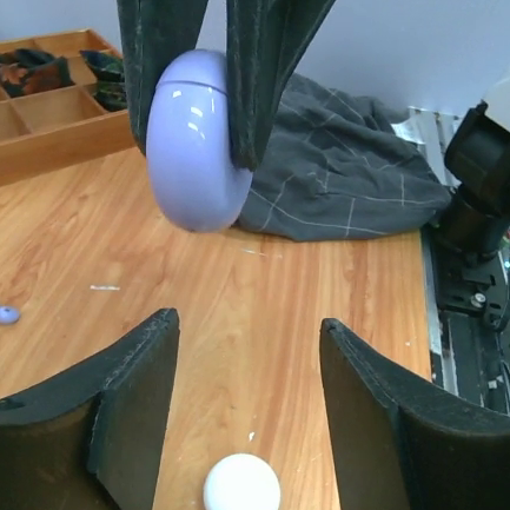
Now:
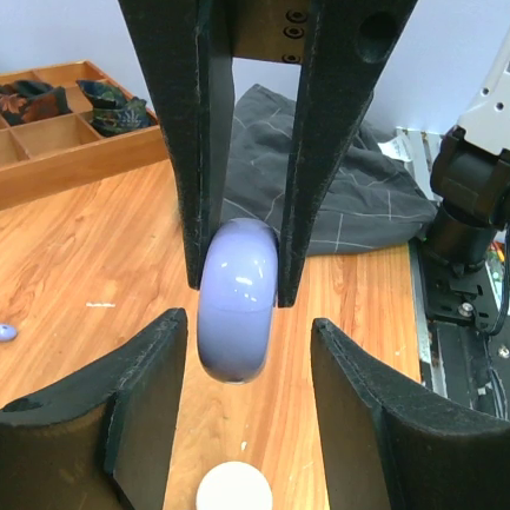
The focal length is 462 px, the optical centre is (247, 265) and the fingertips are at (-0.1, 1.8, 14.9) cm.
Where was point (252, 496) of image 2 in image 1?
[260, 488]
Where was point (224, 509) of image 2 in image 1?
[232, 501]
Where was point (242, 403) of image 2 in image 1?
[249, 392]
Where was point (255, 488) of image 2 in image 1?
[262, 480]
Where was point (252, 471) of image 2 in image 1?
[260, 463]
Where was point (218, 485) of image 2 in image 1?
[226, 477]
